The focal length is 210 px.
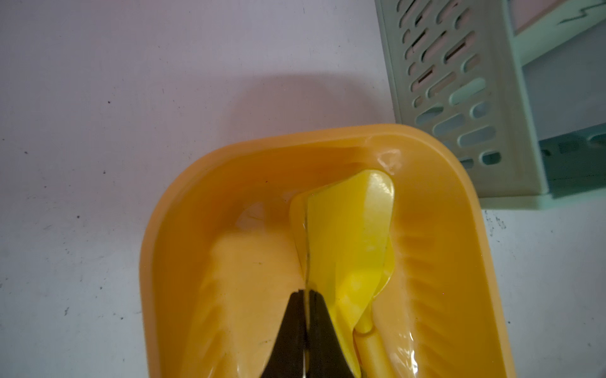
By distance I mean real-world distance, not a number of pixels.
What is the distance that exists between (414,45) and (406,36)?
1.3 cm

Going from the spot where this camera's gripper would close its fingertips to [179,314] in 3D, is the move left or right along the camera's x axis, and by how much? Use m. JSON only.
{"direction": "left", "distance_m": 0.060}

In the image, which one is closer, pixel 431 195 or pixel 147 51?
pixel 431 195

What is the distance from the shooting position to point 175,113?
0.155 meters

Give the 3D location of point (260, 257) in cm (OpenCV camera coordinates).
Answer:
(-3.1, 4.8, 15.2)

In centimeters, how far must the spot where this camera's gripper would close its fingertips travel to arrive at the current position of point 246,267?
6.8

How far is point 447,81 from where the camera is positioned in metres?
0.131

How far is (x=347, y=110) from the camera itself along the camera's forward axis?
0.577 feet

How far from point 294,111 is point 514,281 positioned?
0.238 m

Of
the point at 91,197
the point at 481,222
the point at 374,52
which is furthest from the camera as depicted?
the point at 374,52

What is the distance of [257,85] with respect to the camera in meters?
0.166

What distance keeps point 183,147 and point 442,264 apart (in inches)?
7.42

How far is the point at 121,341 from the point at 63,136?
13.3cm

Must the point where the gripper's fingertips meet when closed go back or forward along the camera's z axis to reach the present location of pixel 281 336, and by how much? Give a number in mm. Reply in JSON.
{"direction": "back", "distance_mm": 26}

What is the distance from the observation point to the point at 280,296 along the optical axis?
0.498 feet

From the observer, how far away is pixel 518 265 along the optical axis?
0.191m

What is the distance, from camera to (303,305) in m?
0.087

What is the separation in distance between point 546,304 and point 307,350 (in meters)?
0.255

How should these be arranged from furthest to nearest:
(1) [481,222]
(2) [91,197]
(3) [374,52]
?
(3) [374,52] > (2) [91,197] > (1) [481,222]

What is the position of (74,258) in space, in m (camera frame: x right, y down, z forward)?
(-0.150, 0.044, 0.138)

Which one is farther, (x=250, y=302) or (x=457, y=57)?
(x=250, y=302)

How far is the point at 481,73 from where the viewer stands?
11.0cm

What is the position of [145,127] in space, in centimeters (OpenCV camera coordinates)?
(-11.3, -3.9, 15.1)

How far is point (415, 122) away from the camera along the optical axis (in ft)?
0.528

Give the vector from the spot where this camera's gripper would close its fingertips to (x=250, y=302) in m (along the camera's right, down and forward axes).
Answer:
(-0.037, 0.027, 0.053)

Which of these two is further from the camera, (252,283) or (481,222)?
(252,283)
